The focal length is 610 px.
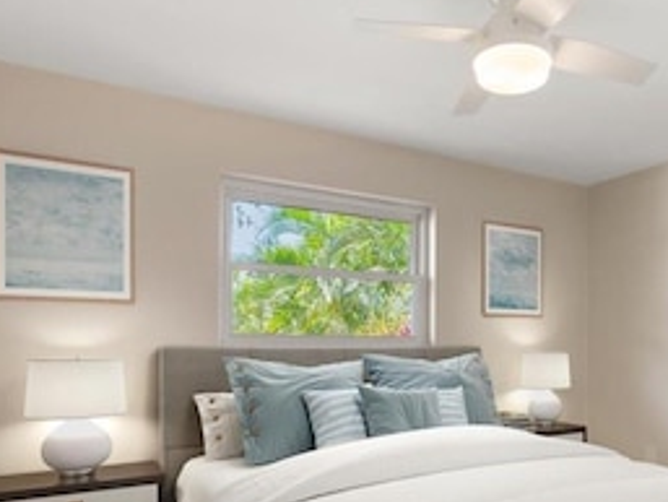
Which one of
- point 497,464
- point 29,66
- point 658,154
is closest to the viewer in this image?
point 497,464

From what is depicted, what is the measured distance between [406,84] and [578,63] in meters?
1.09

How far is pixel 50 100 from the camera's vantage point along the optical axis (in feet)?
10.9

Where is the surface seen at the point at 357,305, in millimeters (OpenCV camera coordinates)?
(187, 377, 3891)

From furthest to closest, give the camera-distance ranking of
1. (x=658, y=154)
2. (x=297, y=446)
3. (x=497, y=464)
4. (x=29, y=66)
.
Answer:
(x=658, y=154) > (x=29, y=66) > (x=297, y=446) > (x=497, y=464)

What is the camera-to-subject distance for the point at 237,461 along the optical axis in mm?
2939

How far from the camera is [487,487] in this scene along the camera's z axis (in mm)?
1897

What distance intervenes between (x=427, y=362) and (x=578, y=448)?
1.15 meters

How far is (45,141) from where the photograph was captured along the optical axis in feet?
10.8

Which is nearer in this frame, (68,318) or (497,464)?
(497,464)

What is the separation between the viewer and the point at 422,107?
135 inches

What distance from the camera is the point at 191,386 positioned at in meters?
3.26

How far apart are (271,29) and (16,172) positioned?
140 cm

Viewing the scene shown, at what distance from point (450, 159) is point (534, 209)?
2.62 feet

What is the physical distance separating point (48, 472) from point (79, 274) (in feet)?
3.10

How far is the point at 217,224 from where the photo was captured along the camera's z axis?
3.56m

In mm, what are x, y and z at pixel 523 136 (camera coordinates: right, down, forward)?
(1219, -686, 3793)

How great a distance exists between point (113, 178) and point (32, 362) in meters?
1.00

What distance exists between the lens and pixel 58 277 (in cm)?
321

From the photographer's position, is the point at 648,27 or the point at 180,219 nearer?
the point at 648,27

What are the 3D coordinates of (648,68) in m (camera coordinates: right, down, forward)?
(1.14, -0.64, 2.14)

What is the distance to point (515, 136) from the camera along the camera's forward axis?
3800 millimetres

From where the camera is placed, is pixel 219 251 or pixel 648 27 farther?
pixel 219 251
